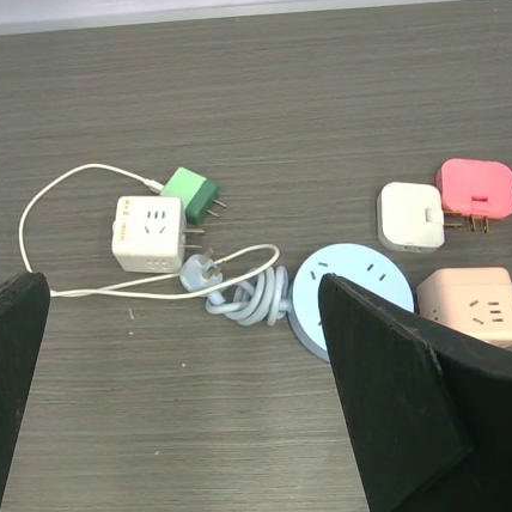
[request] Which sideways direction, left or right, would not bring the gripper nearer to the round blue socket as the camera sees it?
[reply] left
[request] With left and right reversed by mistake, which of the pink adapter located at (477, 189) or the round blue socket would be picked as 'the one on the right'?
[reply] the round blue socket
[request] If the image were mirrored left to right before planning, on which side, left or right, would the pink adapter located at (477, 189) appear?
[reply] left
